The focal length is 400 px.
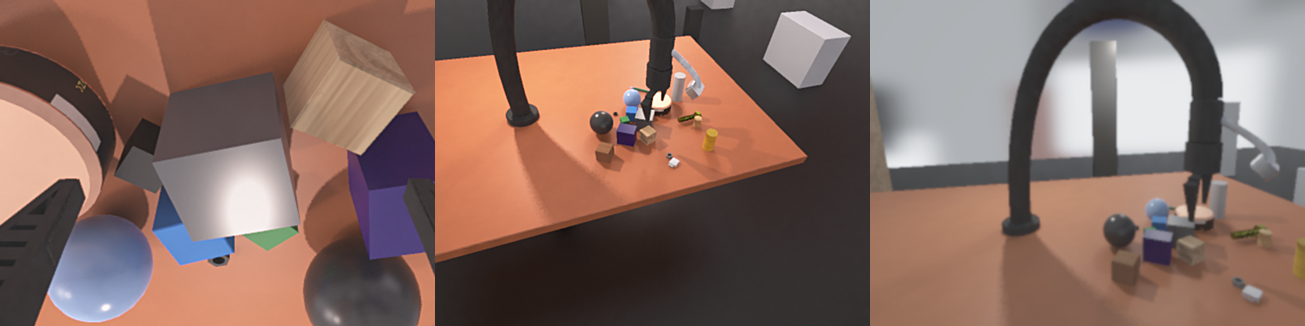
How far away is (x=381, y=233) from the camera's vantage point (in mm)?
178

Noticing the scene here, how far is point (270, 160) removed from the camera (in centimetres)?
14.9

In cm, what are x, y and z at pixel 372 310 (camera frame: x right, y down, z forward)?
(7.9, 7.5, 20.4)

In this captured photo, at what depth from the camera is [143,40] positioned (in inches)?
6.77

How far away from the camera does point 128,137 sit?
0.681 ft

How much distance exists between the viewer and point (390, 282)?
207mm

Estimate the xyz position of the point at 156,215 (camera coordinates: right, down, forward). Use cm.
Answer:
(-3.1, 2.7, 21.3)

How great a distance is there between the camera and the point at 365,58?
14.7 centimetres

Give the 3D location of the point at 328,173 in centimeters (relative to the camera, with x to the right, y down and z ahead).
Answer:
(6.1, 0.6, 21.8)

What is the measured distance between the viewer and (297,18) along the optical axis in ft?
0.530

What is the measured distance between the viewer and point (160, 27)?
16.8cm

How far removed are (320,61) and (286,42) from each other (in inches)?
0.97

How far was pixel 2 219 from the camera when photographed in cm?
19.9
